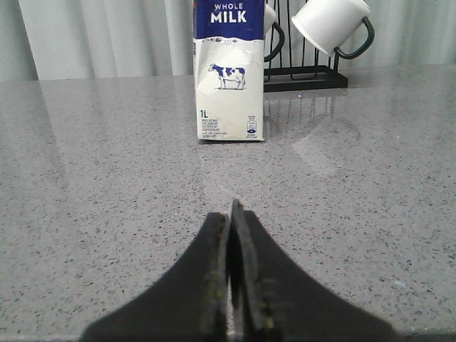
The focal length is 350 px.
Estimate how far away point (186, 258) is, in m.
0.085
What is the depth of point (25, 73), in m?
0.763
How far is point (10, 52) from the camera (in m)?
0.739
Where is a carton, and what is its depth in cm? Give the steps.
Location: (229, 44)
Edge pixels: (194, 70), (263, 70)
Apparent span = 263 − 194 = 69 px
Real span ≈ 7.2 cm
Depth = focal length × real span ÷ apparent span = 350 × 7.2 ÷ 69 = 36.5 cm
